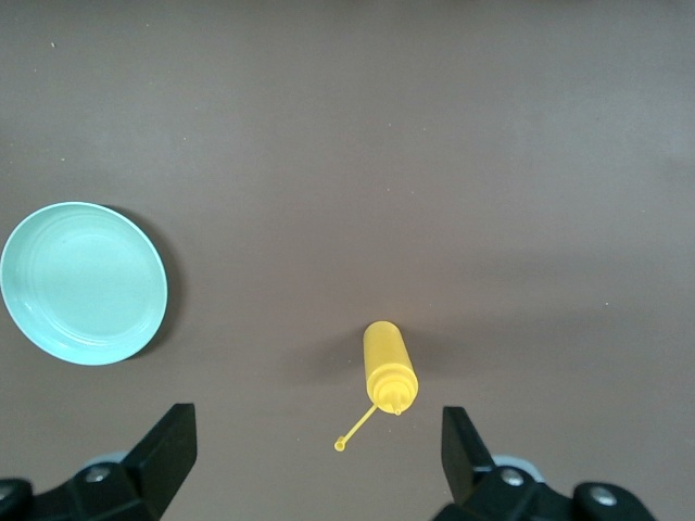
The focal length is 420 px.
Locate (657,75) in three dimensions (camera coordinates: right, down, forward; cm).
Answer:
(34.4, -21.0, 46.6)

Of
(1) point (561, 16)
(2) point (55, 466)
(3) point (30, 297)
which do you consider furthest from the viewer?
(2) point (55, 466)

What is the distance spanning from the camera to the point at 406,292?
513 mm

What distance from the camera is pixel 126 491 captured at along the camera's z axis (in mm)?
101

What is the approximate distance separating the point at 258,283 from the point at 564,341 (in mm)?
386

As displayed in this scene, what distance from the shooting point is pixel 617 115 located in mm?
474

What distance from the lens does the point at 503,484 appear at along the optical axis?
0.331 feet

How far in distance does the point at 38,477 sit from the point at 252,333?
36.5 cm

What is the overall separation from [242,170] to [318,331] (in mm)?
214

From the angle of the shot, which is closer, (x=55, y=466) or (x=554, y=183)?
(x=554, y=183)

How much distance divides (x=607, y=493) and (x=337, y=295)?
1.406 ft

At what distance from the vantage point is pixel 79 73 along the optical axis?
1.553 ft

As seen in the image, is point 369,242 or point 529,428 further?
point 529,428

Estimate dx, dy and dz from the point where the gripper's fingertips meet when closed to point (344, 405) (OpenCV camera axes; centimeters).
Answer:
(0.4, 12.5, 37.9)

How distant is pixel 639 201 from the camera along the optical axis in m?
0.491

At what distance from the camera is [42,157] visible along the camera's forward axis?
19.32 inches

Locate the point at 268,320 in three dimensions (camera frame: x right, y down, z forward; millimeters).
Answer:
(-101, 73, 523)

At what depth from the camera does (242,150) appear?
0.486m

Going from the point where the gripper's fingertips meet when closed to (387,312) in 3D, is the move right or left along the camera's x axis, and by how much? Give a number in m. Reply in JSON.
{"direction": "right", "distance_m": 0.056}

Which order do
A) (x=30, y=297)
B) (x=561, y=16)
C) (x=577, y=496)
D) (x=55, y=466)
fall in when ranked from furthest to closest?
1. (x=55, y=466)
2. (x=30, y=297)
3. (x=561, y=16)
4. (x=577, y=496)

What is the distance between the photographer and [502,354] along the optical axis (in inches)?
20.69

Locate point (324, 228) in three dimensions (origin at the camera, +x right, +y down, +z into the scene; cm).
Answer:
(-3.1, -4.0, 50.1)

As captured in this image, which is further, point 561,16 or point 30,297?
point 30,297

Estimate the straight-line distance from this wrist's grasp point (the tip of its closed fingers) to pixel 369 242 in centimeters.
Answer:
35.1

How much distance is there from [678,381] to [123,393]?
28.13 inches

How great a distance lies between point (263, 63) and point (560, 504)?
48.7 cm

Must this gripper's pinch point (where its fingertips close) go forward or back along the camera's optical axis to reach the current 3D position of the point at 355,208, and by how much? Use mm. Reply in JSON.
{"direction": "forward", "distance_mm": 333}
